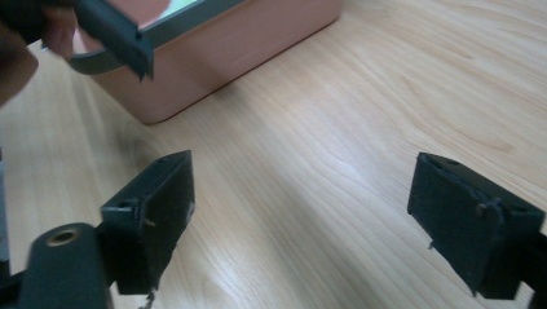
Question: I need to know which is nearer the camera, the bin near (246,44) or the spot at (252,229).
Answer: The spot at (252,229)

Question: Camera-to-spot at (164,66) range, in inches?
Answer: 8.9 inches

Question: How far are the bin near (246,44) and the spot at (164,66) from each other, in inches?
Answer: 3.0 inches

Question: What's the distance to the spot at (233,14) from the camera position, in inches?
Answer: 8.9 inches

Question: the depth at the spot at (277,298), in inches?
Answer: 6.8 inches

Question: Is the spot at (436,281) less than 10 inches from the camera? Return a boolean.
Answer: True

Question: depth of the spot at (501,151)
Measure in inches.
Answer: 7.8 inches

Question: Estimate, in the real 3D scene, the distance from the spot at (252,229) to the spot at (233,14). Measure in inches.
Answer: 6.6 inches

